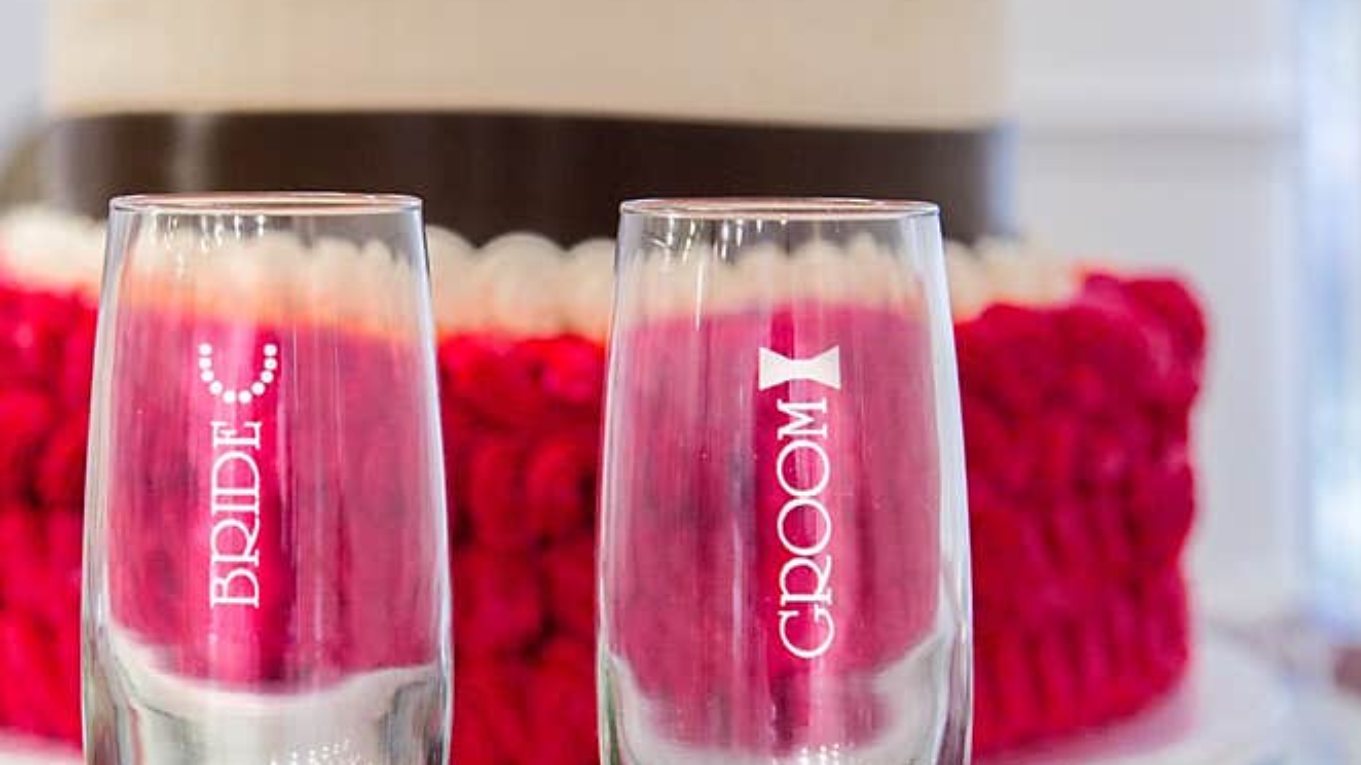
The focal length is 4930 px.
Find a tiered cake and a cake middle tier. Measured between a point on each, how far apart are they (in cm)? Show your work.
Tiered cake: at (519, 11), depth: about 120.3 cm
Cake middle tier: at (525, 29), depth: about 120.3 cm
Difference across the image: about 0.4 cm
Depth difference = 120.3 - 120.3 = 0.0 cm
Straight-line distance = sqrt(difference across the image^2 + depth difference^2) = sqrt(0.4^2 + 0.0^2) = 0.4 cm
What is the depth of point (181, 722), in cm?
85.1
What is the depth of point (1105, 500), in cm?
122.8
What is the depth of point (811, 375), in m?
0.84
